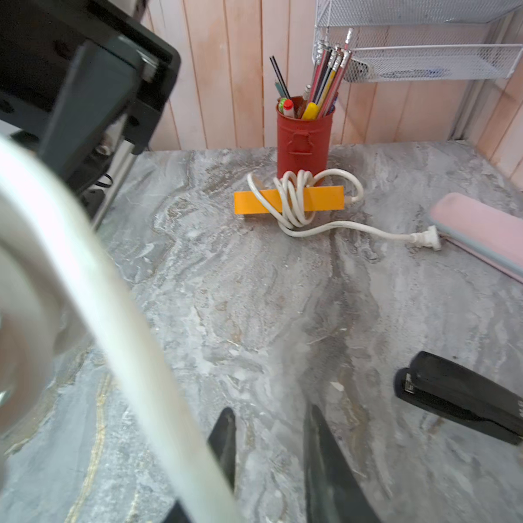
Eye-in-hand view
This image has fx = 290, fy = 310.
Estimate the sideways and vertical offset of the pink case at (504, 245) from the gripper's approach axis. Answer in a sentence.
The in-plane displacement from the gripper axis to the pink case at (504, 245) amounts to 11.4 in right and 2.5 in down.
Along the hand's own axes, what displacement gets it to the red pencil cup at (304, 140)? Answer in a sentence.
Move 1.8 in right, 1.5 in up and 16.7 in forward.
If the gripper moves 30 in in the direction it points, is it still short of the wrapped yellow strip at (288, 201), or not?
nope
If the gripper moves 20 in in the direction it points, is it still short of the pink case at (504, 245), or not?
nope
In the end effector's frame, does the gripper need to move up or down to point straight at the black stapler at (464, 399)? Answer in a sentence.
To aim directly at the black stapler at (464, 399), the end effector must shift, in its own frame, down.
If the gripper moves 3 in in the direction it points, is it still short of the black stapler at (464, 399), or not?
yep
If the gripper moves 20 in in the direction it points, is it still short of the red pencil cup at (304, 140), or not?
nope
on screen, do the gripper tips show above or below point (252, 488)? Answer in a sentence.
In the photo, the gripper tips are above point (252, 488).
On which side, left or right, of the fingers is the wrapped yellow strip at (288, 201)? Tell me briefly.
Right, no doubt.
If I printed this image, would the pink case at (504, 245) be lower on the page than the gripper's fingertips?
Nope.
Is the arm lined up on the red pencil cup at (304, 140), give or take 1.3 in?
nope
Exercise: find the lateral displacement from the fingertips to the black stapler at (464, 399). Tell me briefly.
From here, 6.4 in right.
